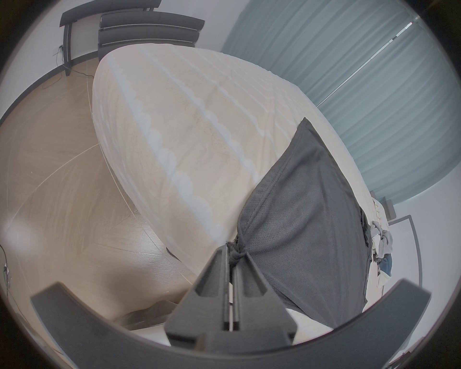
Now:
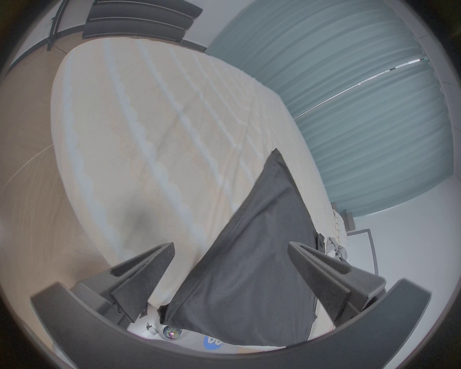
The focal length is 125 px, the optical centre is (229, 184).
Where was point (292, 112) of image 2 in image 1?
[312, 101]
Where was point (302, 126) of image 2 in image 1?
[325, 114]
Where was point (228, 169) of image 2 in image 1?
[267, 125]
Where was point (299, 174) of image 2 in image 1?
[332, 150]
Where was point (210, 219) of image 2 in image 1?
[259, 157]
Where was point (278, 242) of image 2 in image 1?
[326, 200]
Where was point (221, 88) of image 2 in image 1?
[244, 75]
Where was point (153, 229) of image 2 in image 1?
[207, 153]
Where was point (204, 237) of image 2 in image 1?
[255, 171]
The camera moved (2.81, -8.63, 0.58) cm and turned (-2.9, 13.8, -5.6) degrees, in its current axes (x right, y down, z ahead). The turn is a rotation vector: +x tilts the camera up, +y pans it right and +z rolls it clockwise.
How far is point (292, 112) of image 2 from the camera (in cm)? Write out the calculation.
In image 1: (312, 101)
Lens distortion: too large to triangulate
Depth ≈ 125.5 cm
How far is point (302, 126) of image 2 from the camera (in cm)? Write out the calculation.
In image 1: (325, 114)
Lens distortion: too large to triangulate
Depth ≈ 127.3 cm
